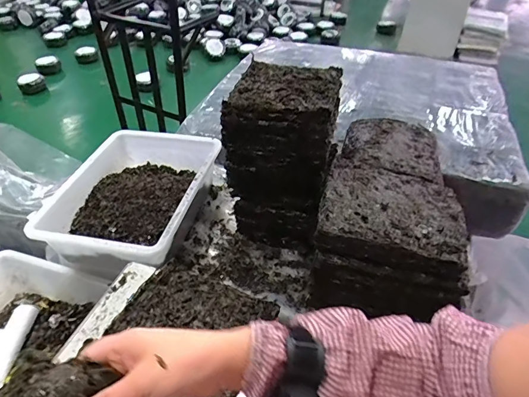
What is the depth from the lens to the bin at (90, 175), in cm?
84.3
